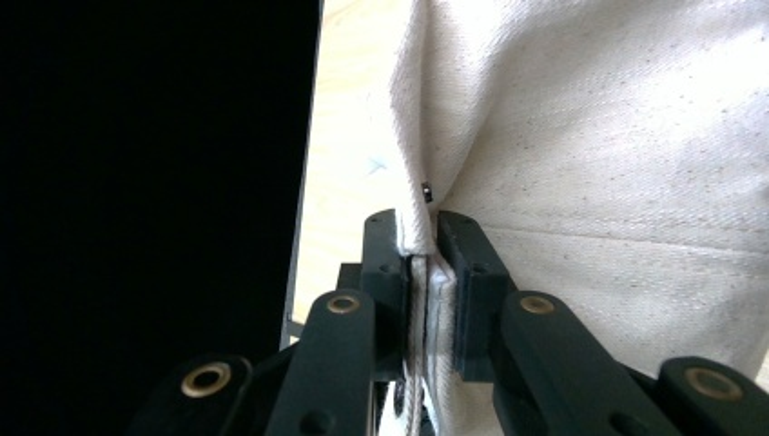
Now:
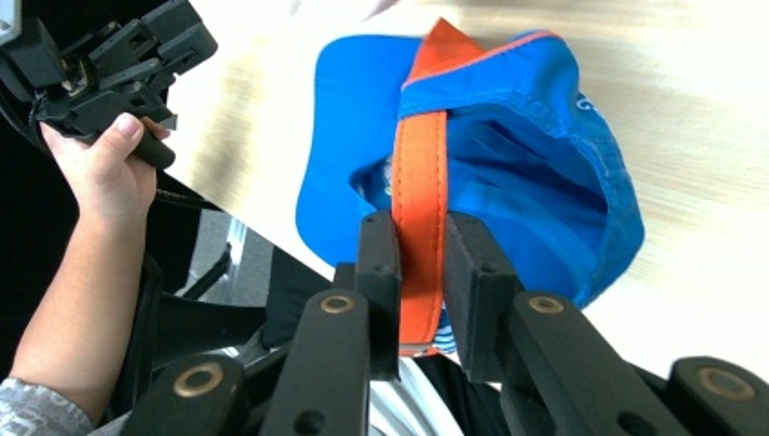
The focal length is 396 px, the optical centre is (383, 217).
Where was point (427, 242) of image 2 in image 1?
moved
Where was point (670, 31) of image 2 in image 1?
out of view
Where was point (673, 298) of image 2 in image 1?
out of view
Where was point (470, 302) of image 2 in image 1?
on the gripper
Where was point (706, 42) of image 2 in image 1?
out of view
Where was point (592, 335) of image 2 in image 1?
on the gripper
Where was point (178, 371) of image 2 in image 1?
on the gripper
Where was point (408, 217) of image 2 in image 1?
moved
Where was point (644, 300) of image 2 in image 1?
out of view
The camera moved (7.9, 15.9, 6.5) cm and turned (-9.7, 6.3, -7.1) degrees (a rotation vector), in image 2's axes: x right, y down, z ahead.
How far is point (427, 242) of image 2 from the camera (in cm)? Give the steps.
Same point in image 1: it moved, so can't triangulate
Depth ≈ 11.1 cm
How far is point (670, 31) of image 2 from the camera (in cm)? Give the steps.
Same point in image 1: out of view, so can't triangulate
Depth ≈ 18.7 cm
